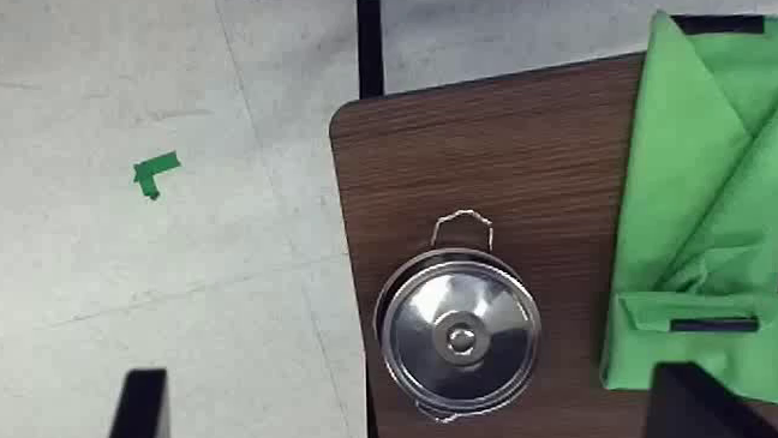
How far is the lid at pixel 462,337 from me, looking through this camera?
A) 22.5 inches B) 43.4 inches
A) 22.5 inches
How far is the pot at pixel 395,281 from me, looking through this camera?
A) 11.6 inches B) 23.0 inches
B) 23.0 inches
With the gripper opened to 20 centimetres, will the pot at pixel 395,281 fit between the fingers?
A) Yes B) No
A) Yes
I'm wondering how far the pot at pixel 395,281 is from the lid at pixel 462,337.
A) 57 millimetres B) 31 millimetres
A) 57 millimetres
